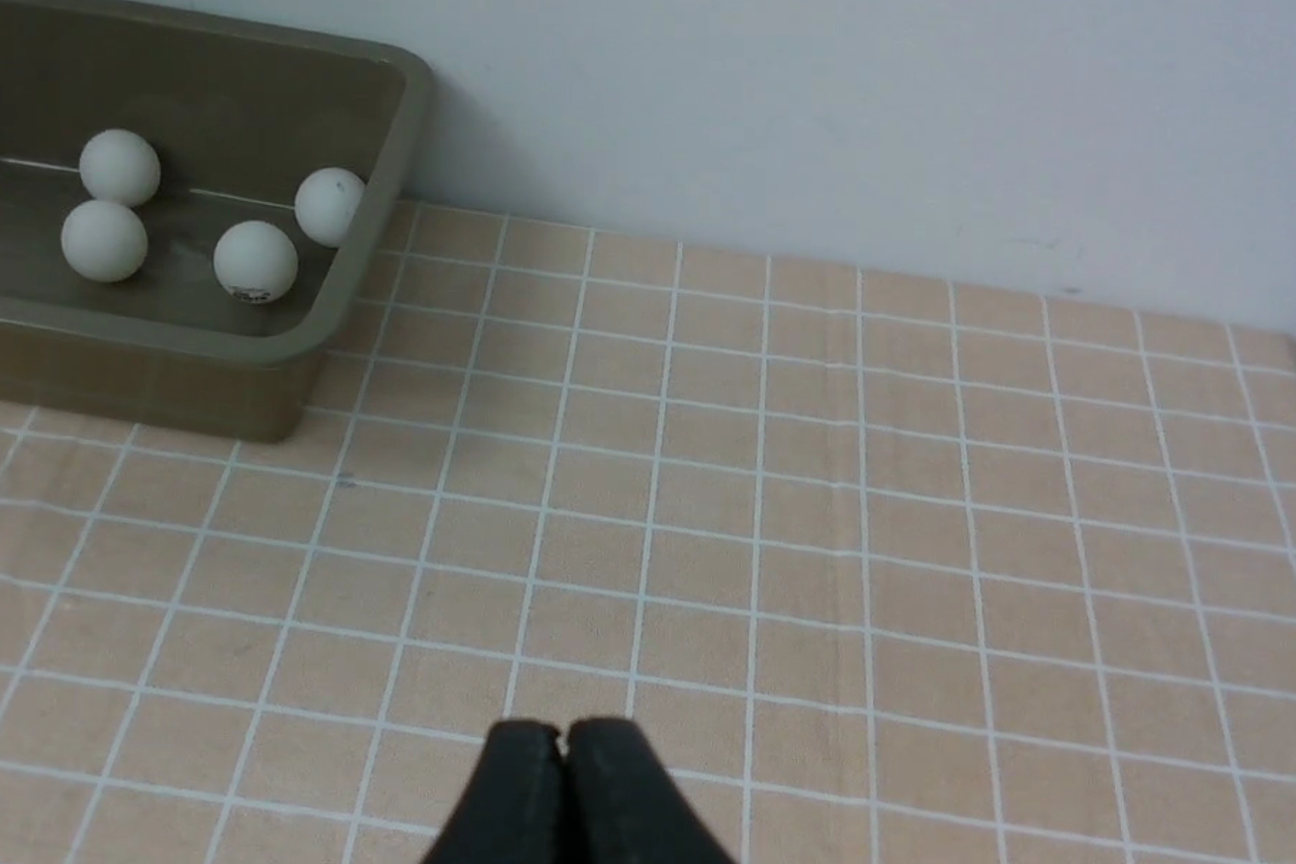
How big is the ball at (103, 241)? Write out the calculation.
Physical span ≈ 3.9 cm
Edge pixels: (91, 279), (116, 204)
Span in the image = sqrt((116 - 91)^2 + (279 - 204)^2) = 79 px
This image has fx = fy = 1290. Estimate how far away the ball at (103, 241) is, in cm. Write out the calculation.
Distance from the camera = focal length * physical span / span in the image = 1290 * 3.9 / 79 = 63.7 cm
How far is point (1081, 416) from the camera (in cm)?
62.6
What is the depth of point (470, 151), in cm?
68.3
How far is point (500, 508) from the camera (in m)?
0.57
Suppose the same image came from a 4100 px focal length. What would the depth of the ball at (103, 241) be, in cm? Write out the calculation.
Distance from the camera = focal length * physical span / span in the image = 4100 * 3.9 / 79 = 202.4 cm
